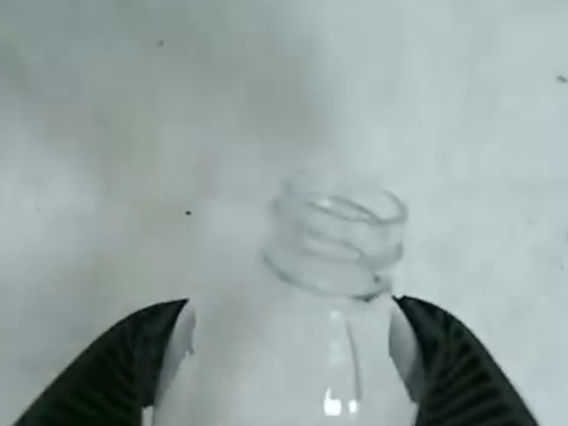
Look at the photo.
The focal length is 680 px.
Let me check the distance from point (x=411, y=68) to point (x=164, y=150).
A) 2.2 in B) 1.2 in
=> A
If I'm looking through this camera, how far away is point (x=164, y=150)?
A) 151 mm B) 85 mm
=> A
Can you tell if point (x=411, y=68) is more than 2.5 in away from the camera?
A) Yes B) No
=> A
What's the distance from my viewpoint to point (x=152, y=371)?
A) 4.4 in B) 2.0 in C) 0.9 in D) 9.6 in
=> A
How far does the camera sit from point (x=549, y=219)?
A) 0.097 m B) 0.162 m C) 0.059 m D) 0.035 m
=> B
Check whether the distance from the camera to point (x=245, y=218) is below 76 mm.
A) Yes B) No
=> B
